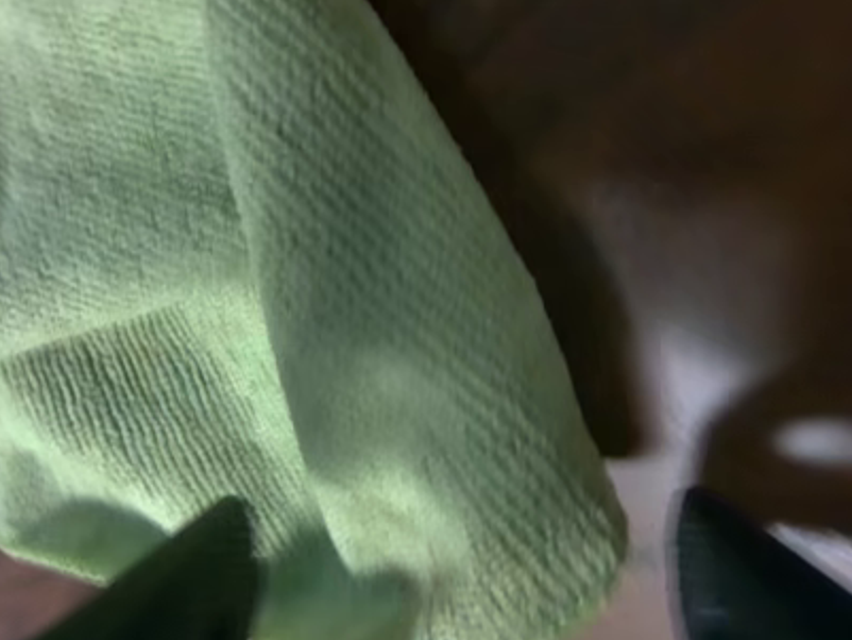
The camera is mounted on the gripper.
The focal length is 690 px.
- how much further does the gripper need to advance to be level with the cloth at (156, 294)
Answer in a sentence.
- For the fingertips to be even with the cloth at (156, 294), the arm must advance 48 millimetres.
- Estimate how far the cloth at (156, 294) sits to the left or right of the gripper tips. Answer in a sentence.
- Taken left-right from the claw, the cloth at (156, 294) is located 57 millimetres to the left.
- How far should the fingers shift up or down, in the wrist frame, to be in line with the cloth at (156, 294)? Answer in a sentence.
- In the tool frame, the cloth at (156, 294)'s up/down displacement from the approach line is 15 millimetres up.
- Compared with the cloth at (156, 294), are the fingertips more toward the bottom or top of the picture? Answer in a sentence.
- The fingertips are nearer the bottom of the picture than the cloth at (156, 294).
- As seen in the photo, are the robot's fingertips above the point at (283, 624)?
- Yes.
